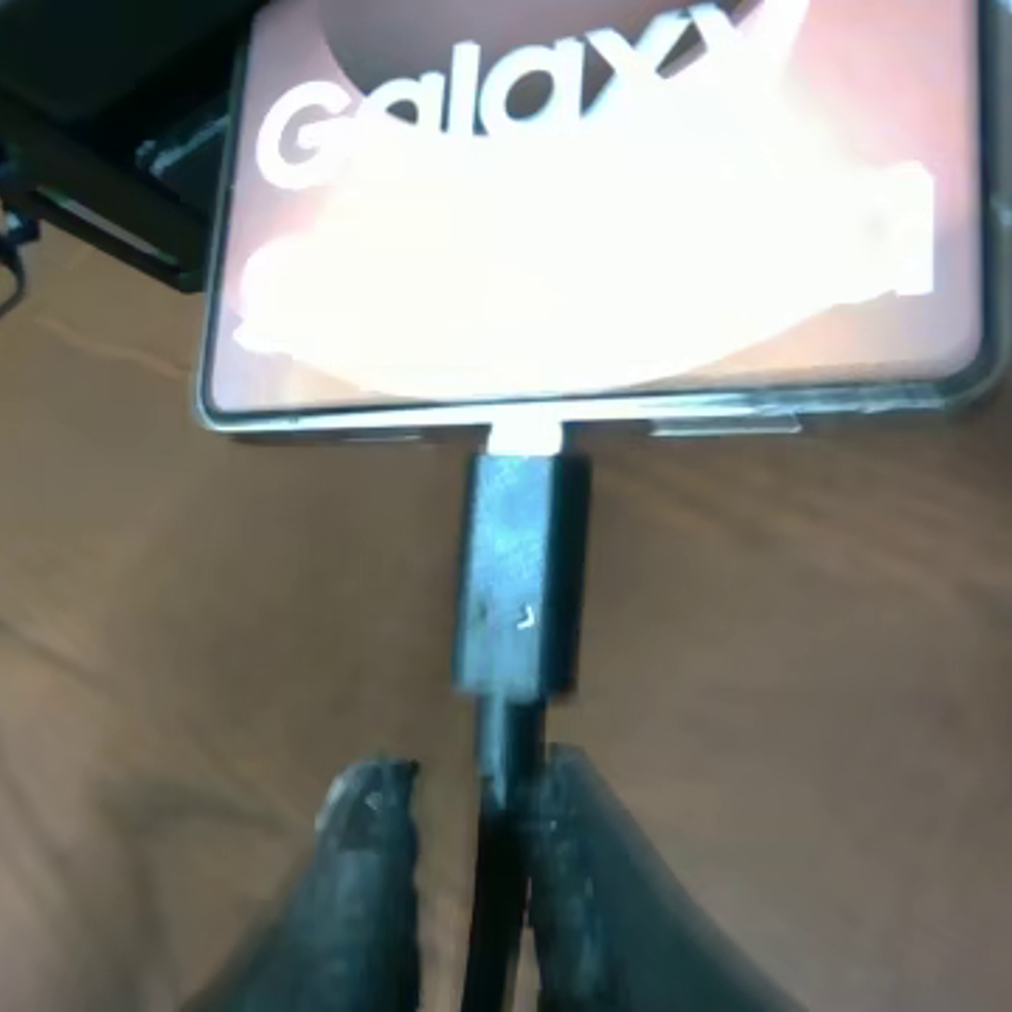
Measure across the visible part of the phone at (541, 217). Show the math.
True size ≈ 7.6 cm
Endpoints: (217, 217), (1007, 217)
Size in pixels = 1007 - 217 = 790 px
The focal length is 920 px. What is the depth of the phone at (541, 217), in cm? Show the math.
Depth = focal length · true size / size in pixels = 920 · 7.6 / 790 = 8.9 cm
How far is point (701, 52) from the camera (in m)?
0.081
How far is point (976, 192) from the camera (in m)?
0.071
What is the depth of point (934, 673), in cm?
29.0
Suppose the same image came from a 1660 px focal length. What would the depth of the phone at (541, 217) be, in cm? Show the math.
Depth = focal length · true size / size in pixels = 1660 · 7.6 / 790 = 16.0 cm
